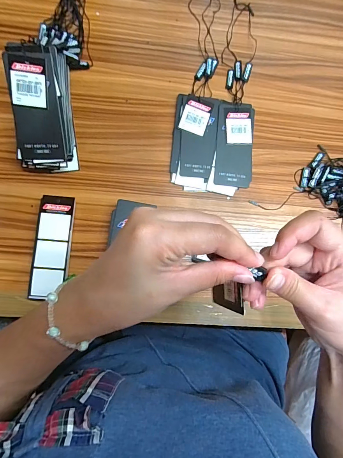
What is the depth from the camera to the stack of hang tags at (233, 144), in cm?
39.2
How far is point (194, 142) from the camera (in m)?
0.38
